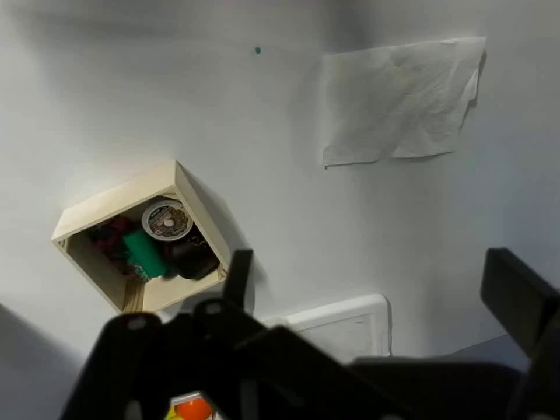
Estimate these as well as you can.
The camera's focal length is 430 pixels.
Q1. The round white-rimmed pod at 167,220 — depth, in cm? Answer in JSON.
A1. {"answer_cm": 44}

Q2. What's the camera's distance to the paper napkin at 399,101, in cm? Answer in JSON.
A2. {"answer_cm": 48}

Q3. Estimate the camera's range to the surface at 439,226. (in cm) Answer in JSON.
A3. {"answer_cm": 59}

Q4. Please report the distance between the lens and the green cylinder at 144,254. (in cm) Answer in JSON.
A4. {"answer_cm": 47}

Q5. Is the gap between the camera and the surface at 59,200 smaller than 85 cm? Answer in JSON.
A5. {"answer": true}

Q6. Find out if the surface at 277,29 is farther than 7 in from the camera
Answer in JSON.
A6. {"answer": true}

